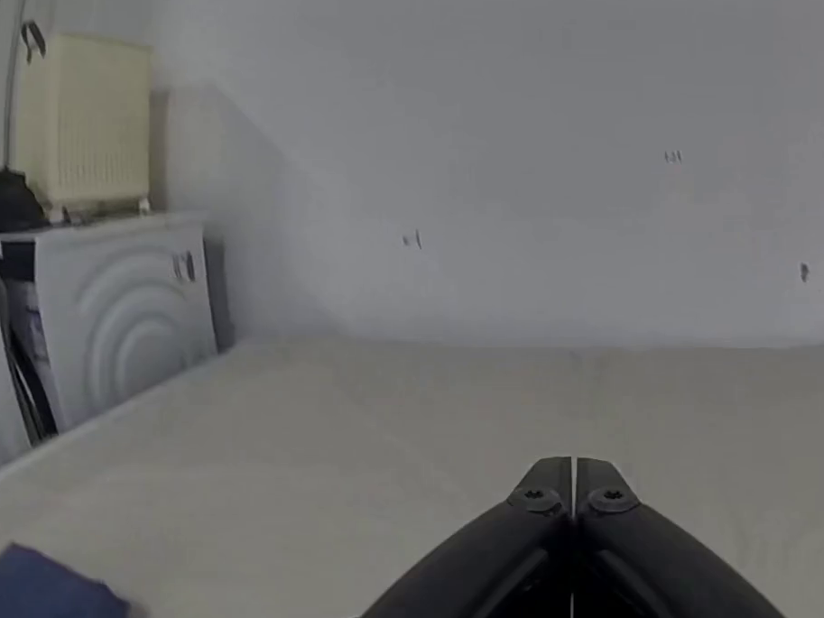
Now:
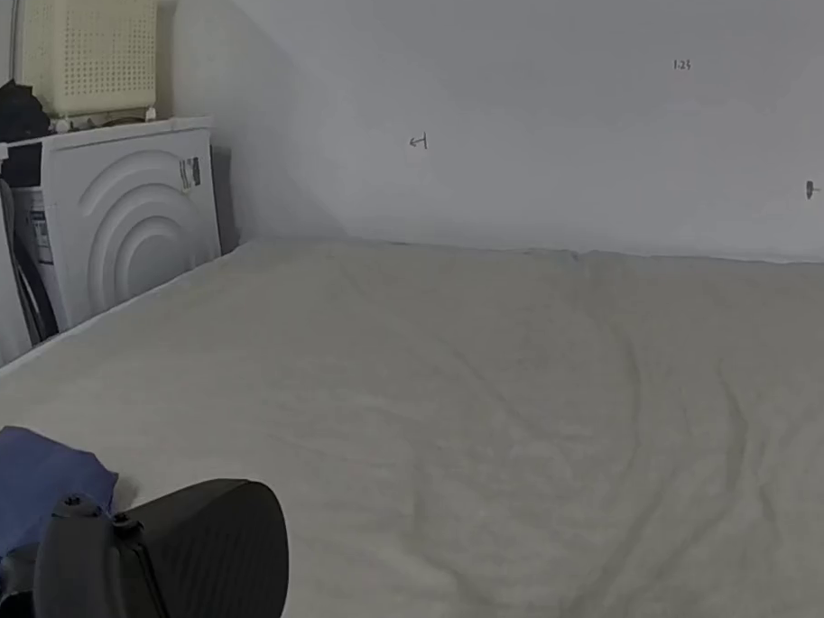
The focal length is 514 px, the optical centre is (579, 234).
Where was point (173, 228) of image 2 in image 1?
[168, 324]
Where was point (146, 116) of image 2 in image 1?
[140, 207]
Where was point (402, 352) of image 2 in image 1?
[403, 471]
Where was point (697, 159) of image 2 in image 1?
[690, 249]
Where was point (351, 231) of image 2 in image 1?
[347, 328]
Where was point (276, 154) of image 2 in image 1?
[270, 249]
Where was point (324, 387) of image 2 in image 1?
[327, 510]
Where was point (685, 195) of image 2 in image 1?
[679, 286]
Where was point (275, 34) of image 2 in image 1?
[266, 128]
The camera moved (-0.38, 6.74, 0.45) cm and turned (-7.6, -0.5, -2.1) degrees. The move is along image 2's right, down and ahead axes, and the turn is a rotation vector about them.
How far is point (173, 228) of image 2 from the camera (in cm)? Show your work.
In image 1: (168, 324)
Lens distortion: too large to triangulate
Depth by eye ≈ 102.2 cm
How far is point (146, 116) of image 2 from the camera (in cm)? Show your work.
In image 1: (140, 207)
Lens distortion: too large to triangulate
Depth by eye ≈ 111.3 cm
